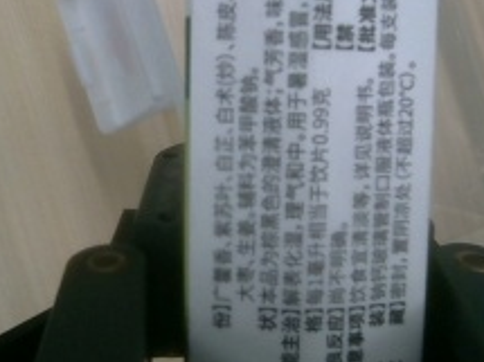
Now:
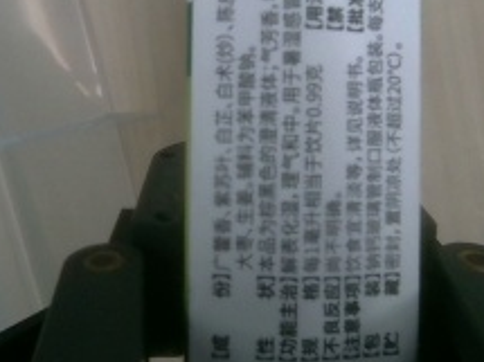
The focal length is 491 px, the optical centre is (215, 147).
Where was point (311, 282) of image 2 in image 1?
moved
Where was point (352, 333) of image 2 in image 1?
moved
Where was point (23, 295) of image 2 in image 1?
hidden
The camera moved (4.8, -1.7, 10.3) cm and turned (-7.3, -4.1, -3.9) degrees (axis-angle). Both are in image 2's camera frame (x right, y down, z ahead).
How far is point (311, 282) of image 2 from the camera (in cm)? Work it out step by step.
Same point in image 1: it moved, so can't triangulate
Estimated depth ≈ 6.6 cm
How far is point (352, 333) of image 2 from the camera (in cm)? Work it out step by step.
Same point in image 1: it moved, so can't triangulate
Estimated depth ≈ 6.7 cm
